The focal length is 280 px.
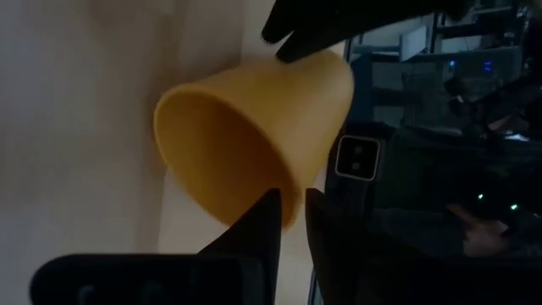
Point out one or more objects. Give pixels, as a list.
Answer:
- yellow-orange cup (253, 127)

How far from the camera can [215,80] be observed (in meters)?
0.119

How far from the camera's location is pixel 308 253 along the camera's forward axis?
0.987 feet

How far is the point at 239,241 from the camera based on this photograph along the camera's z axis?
0.063 meters

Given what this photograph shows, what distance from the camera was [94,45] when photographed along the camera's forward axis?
0.400 feet

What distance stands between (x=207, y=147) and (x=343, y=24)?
0.098 meters

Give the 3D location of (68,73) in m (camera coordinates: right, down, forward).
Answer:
(-0.088, -0.035, 0.116)

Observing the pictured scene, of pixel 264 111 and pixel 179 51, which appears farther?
pixel 179 51

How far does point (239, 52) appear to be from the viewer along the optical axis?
18.6cm

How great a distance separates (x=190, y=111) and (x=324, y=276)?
0.354 ft

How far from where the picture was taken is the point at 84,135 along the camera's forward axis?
0.124 m

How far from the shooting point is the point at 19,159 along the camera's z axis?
0.108 meters

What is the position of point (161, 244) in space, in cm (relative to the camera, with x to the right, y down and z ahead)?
(-6.6, 5.3, 16.1)

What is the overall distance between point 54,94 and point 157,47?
0.053 m

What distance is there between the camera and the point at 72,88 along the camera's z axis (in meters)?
0.118

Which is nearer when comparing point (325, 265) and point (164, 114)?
point (325, 265)

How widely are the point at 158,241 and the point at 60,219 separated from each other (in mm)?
53

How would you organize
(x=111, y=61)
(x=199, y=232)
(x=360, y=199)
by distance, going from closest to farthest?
(x=111, y=61), (x=199, y=232), (x=360, y=199)
